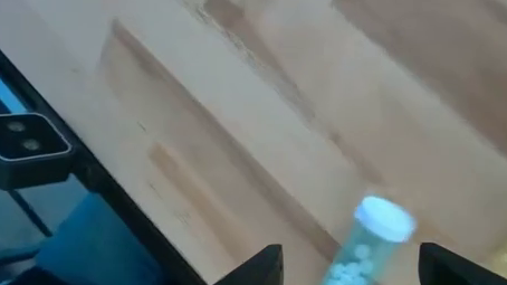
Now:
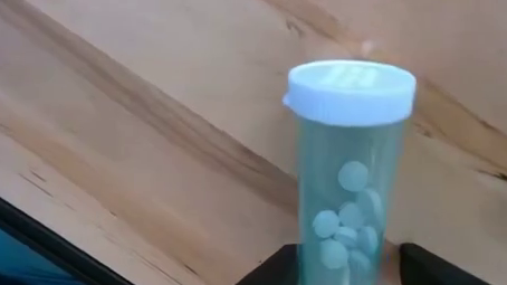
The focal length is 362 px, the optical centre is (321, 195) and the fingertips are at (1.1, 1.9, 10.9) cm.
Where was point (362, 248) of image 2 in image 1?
out of view
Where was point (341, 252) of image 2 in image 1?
out of view
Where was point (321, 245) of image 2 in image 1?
[330, 281]
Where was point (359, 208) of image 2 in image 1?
[359, 267]
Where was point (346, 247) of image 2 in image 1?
out of view
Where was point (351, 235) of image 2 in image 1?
[348, 279]
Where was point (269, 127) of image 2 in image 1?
[340, 223]
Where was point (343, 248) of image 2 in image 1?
out of view
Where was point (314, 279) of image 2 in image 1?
out of view
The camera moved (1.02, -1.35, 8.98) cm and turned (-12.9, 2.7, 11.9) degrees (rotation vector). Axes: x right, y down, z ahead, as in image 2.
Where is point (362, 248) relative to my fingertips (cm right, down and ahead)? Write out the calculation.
Match in image 1: out of view, so can't triangulate
Depth by eye ≈ 9.8 cm
Right of the camera = (x - centre x) × depth / focal length = (362 - 321) × 9.8 / 362 = 1.1 cm
Down from the camera = (y - centre y) × depth / focal length = (248 - 195) × 9.8 / 362 = 1.4 cm
Offset = (right, down, depth) - fingertips = (1.1, 1.4, 9.8) - (1.1, 1.9, 10.9) = (0.0, -0.5, -1.1) cm
If I closed now, would that point be between the fingertips? yes
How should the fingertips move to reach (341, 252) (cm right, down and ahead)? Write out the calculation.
Match in image 1: out of view, so can't triangulate
Depth by eye ≈ 9.7 cm
Right of the camera = (x - centre x) × depth / focal length = (341 - 321) × 9.7 / 362 = 0.5 cm
Down from the camera = (y - centre y) × depth / focal length = (252 - 195) × 9.7 / 362 = 1.5 cm
Offset = (right, down, depth) - fingertips = (0.5, 1.5, 9.7) - (1.1, 1.9, 10.9) = (-0.6, -0.4, -1.2) cm
If I closed now, would that point be between the fingertips? yes
